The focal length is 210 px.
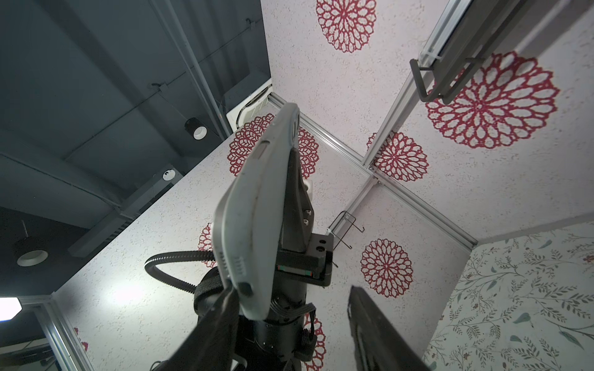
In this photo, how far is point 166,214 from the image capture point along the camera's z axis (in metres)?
0.77

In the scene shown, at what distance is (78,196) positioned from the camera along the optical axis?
2029mm

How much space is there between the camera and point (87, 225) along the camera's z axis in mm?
2251

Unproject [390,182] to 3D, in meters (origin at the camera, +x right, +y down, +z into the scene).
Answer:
(0.360, 0.007, 0.784)

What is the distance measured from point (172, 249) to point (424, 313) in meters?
0.85

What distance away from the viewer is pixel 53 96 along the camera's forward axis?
6.218 feet

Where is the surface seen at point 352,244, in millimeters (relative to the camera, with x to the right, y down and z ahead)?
(198, 208, 724)

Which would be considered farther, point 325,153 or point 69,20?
point 69,20

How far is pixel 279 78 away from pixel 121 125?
2560 millimetres

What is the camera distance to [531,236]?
48.7 centimetres

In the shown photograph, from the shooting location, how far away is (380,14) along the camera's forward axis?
1.490ft

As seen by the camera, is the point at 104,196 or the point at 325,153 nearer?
the point at 325,153

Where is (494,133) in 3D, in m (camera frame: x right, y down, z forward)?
(0.438, -0.097, 0.457)

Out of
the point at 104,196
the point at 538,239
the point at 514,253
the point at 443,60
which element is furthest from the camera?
the point at 104,196

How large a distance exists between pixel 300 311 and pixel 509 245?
0.63 m

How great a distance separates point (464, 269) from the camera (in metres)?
0.62

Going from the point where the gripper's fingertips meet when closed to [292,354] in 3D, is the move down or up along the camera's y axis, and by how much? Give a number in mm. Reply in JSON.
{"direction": "down", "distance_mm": 124}

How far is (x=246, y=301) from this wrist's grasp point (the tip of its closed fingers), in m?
0.02

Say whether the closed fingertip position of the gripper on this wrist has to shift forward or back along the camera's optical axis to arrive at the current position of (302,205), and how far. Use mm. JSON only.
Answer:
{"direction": "forward", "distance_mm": 109}

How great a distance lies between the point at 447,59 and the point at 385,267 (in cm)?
57.4

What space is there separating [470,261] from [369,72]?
598 mm

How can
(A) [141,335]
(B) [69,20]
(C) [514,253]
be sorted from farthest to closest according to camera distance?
1. (B) [69,20]
2. (A) [141,335]
3. (C) [514,253]

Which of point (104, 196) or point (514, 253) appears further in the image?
point (104, 196)

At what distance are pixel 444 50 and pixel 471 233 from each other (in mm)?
576

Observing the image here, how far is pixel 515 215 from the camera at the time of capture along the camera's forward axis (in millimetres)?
538

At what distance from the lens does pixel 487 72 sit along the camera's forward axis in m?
0.40

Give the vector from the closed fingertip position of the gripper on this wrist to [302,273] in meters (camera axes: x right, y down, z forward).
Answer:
(0.007, 0.024, 0.083)
